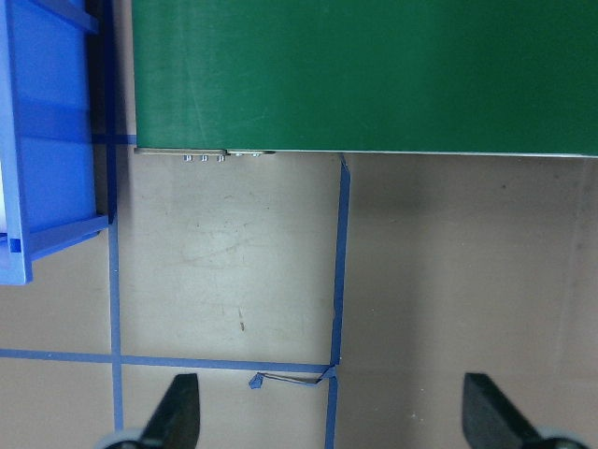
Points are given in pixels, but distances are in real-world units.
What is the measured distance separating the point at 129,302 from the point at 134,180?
0.132 m

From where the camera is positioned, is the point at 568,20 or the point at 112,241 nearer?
the point at 568,20

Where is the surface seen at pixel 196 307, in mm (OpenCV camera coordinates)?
(-113, 87, 466)

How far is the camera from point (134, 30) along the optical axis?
0.356 meters

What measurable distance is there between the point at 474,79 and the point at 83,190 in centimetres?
37.0

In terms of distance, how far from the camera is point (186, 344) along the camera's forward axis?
472mm

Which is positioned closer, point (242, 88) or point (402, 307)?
point (242, 88)

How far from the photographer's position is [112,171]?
1.460 ft

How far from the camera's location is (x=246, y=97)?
1.188 ft

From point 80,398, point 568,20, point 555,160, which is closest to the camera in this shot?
point 568,20

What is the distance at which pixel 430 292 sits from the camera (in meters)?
0.458

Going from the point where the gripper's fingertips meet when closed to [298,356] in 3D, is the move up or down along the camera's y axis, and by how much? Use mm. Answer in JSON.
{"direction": "down", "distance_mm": 84}

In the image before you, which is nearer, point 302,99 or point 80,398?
point 302,99

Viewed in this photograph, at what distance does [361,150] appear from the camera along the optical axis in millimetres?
365

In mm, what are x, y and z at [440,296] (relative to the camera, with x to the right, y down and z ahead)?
(147, 75, 458)

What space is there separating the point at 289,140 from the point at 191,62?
10.3 cm

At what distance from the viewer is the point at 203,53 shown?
35.8 centimetres

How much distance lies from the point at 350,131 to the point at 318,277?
0.541ft

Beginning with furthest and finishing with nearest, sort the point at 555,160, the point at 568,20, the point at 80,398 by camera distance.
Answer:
the point at 80,398 → the point at 555,160 → the point at 568,20

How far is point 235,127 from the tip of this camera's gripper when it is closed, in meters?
0.258

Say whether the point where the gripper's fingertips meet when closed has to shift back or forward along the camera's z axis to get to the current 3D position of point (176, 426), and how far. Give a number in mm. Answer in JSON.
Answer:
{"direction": "back", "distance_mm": 42}

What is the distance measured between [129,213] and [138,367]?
17.0 centimetres

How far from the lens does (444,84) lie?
1.173 feet

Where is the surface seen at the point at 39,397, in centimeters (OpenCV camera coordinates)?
(-29.4, 19.2, 48.5)

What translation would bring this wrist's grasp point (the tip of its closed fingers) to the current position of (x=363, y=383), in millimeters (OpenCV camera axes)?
(55, 115, 315)

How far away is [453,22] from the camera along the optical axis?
351 mm

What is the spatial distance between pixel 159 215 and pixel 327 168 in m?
0.181
